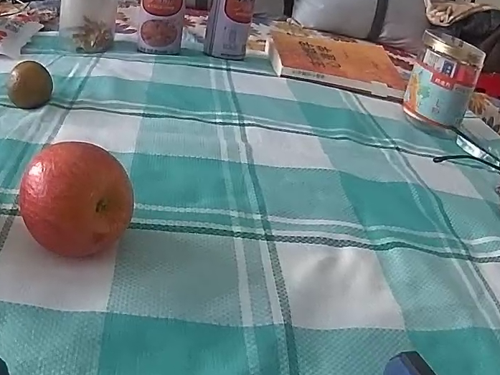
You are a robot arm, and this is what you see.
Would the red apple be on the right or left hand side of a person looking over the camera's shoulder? left
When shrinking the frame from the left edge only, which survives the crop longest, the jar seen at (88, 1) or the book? the book
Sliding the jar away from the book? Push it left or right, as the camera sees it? left
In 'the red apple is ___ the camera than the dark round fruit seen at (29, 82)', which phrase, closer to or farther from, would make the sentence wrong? farther from
